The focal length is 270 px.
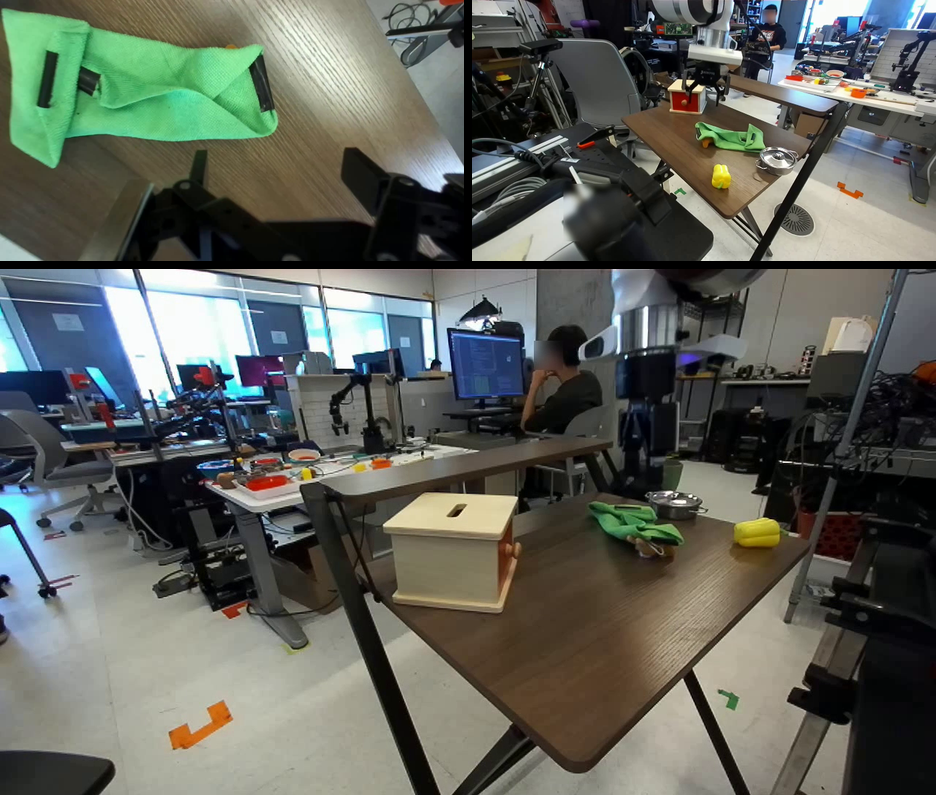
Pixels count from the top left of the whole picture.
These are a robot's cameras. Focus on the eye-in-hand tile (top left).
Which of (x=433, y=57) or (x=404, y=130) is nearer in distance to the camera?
(x=404, y=130)

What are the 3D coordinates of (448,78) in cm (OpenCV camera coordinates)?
(101.2, -24.7, 124.6)

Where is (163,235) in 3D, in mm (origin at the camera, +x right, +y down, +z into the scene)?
(-29, 44, 112)

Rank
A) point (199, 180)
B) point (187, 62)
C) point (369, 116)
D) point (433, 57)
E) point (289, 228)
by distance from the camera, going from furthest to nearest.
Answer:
point (433, 57)
point (369, 116)
point (187, 62)
point (199, 180)
point (289, 228)

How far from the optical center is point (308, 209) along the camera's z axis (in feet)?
1.117

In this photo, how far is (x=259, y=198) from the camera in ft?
1.073

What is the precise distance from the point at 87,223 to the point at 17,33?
0.684 ft

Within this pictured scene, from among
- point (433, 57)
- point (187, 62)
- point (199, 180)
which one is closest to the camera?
point (199, 180)

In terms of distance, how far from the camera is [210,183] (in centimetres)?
31.4

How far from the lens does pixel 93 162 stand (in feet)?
0.954

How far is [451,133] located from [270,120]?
1.486 meters

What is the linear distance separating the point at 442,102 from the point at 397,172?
1244 mm

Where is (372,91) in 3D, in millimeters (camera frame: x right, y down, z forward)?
(161, -46, 305)

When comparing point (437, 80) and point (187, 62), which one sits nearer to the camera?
point (187, 62)

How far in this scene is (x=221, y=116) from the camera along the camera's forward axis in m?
0.263

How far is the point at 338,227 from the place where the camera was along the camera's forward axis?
9.5 centimetres

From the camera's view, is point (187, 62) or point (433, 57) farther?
point (433, 57)

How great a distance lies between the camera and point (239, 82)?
0.268m

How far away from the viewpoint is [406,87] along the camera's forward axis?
309 millimetres

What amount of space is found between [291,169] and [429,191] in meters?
0.202

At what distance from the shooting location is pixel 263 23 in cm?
27.1

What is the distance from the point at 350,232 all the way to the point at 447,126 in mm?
1598

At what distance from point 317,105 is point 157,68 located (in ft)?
0.583
